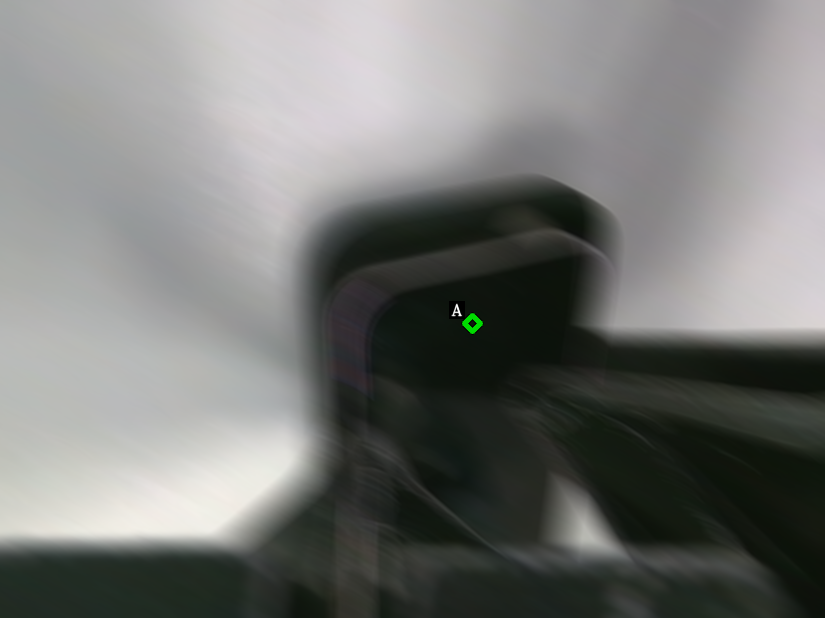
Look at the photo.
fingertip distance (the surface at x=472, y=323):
4 centimetres
